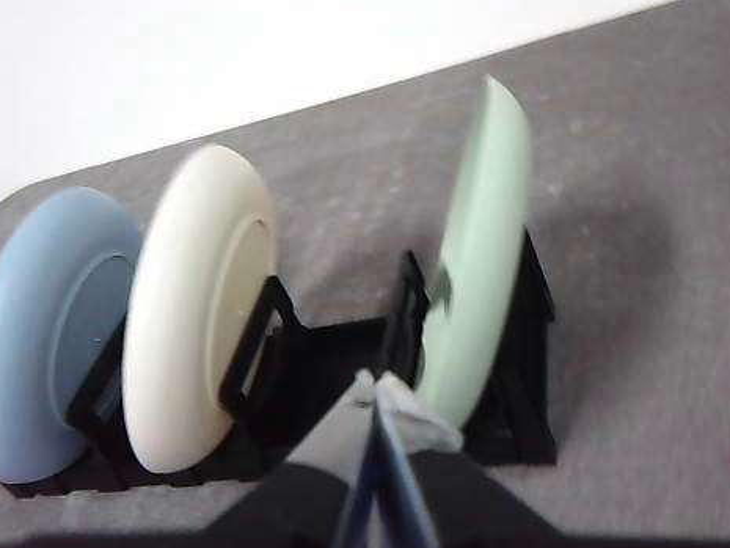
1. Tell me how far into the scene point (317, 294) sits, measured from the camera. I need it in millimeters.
Point (317, 294) is at a depth of 581 millimetres.
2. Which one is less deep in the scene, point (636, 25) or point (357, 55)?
Comparing how far point (636, 25) and point (357, 55) are from the camera, the nearer is point (636, 25).
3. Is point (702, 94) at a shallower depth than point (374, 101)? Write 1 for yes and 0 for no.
1
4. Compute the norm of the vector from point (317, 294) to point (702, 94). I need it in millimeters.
The distance from point (317, 294) to point (702, 94) is 351 millimetres.
